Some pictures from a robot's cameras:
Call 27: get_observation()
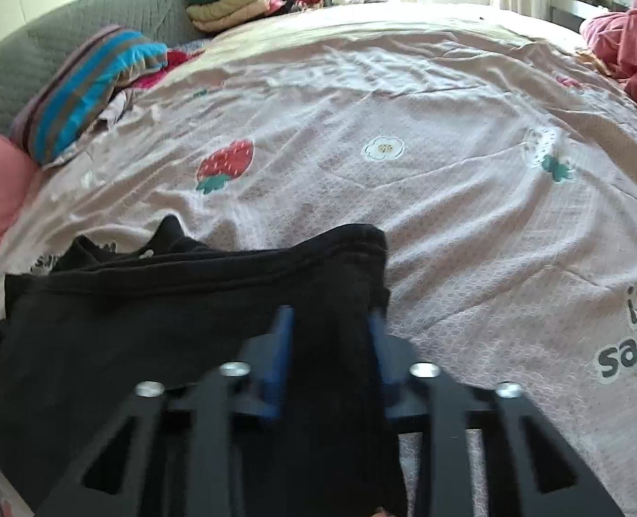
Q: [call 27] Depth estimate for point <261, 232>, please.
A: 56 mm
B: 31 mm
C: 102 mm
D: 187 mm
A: D
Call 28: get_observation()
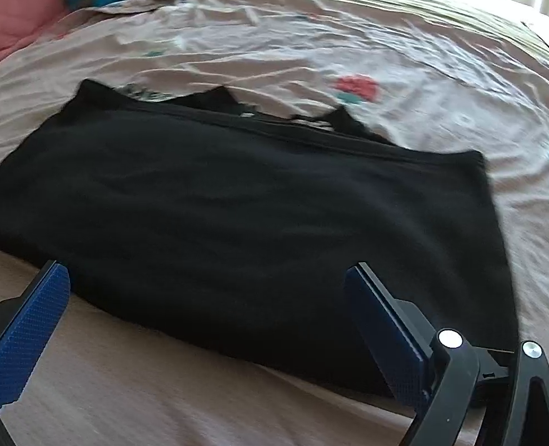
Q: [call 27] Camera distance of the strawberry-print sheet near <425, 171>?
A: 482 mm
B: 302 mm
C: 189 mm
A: C
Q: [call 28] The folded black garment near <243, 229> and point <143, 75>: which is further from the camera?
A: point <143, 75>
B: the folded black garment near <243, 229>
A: A
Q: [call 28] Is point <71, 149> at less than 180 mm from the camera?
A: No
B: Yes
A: A
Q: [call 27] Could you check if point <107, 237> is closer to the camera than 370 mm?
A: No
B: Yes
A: B
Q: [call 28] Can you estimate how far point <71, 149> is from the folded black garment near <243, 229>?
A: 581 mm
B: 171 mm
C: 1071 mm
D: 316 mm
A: B
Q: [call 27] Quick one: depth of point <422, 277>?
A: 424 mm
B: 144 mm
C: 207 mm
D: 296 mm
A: B
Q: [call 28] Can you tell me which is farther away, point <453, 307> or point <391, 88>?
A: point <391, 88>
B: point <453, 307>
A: A
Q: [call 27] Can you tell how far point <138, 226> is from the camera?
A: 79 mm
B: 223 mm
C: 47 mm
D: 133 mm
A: B
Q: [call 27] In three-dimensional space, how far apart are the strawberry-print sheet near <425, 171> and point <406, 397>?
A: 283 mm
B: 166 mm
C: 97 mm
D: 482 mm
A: B
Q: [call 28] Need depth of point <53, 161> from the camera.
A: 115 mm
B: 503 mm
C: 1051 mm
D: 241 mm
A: D
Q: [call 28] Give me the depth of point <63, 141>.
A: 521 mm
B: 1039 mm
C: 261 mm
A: C
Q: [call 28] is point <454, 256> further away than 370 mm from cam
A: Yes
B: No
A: B
